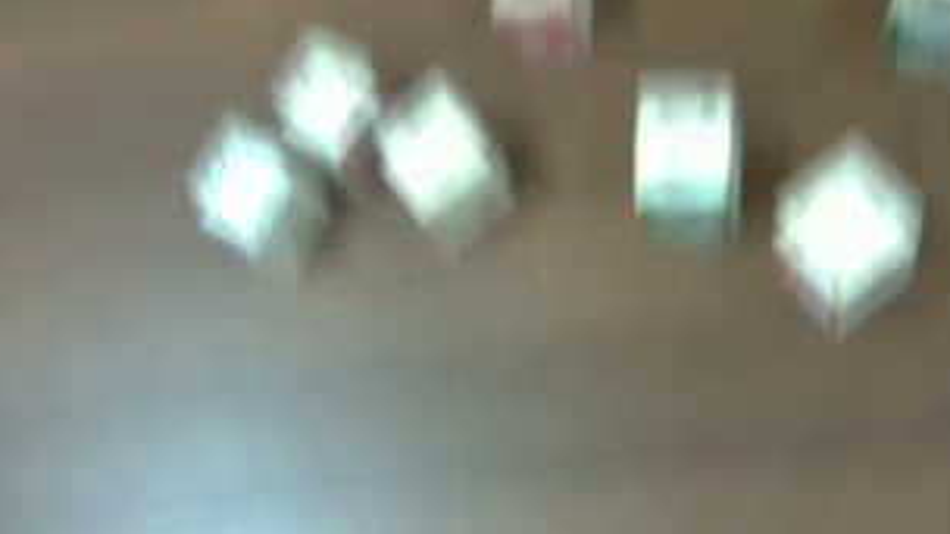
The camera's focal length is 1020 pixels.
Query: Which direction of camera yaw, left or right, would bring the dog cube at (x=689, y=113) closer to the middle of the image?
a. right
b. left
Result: a
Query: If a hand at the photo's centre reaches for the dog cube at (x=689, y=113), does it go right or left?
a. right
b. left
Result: a
